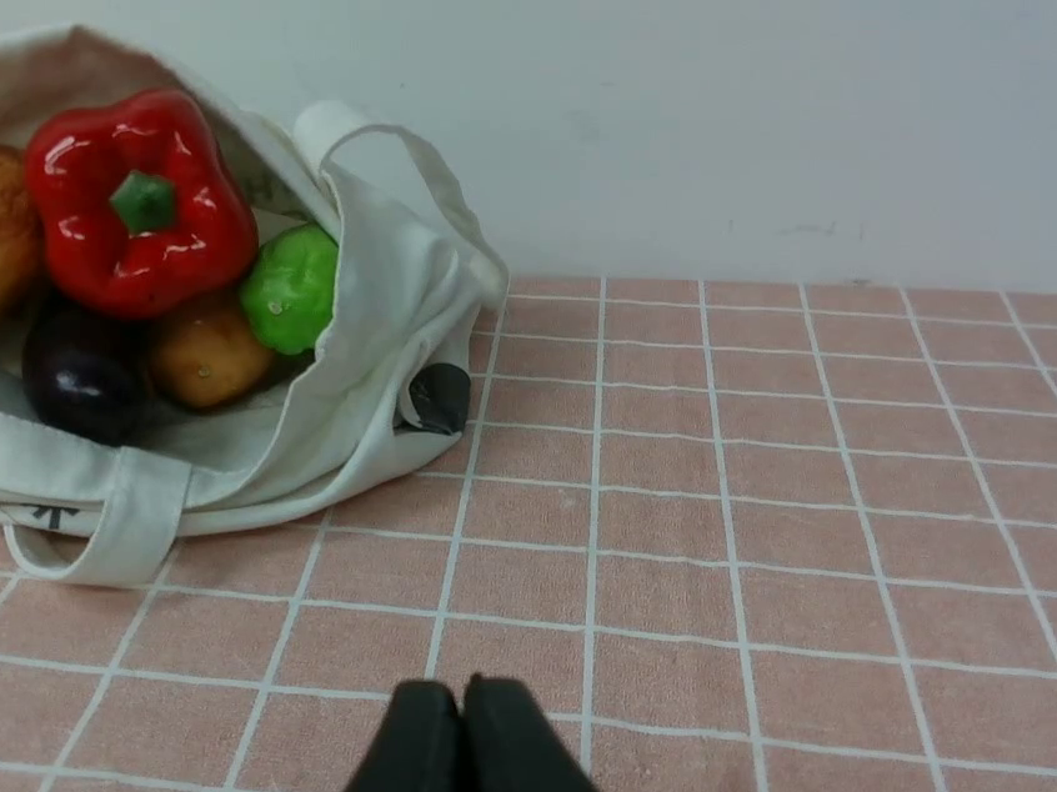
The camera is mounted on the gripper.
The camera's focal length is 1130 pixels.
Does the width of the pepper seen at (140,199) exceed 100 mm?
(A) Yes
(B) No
(B) No
